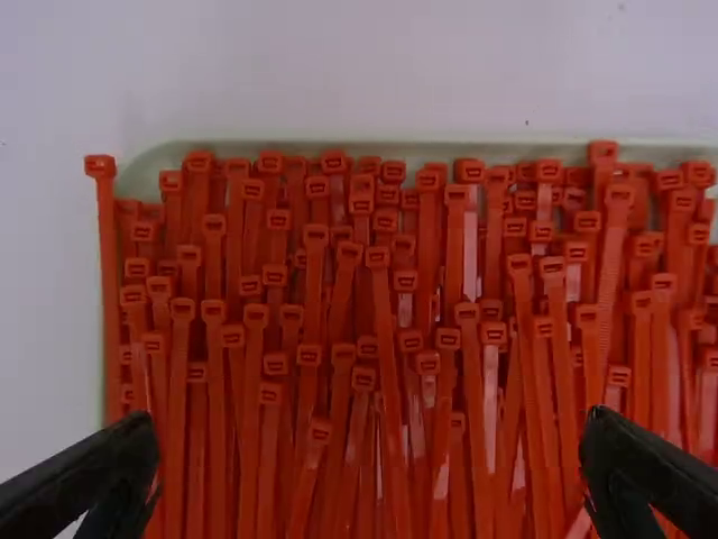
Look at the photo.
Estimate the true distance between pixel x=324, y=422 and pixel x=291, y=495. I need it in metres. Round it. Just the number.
0.03
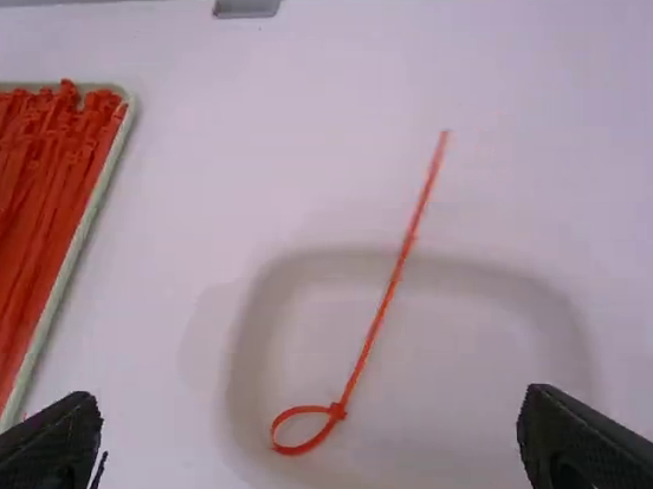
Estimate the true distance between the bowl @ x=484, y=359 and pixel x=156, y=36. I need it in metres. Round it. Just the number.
0.40
